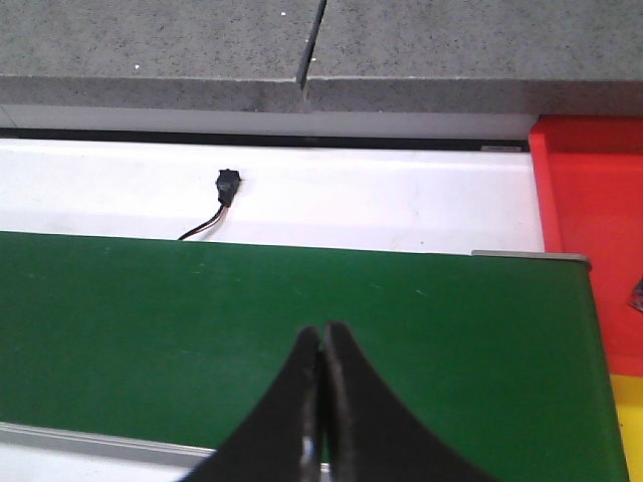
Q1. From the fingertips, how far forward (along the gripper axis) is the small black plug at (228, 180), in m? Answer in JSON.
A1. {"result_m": 0.392}

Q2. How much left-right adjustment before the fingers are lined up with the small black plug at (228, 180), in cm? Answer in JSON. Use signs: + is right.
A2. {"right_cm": -9.7}

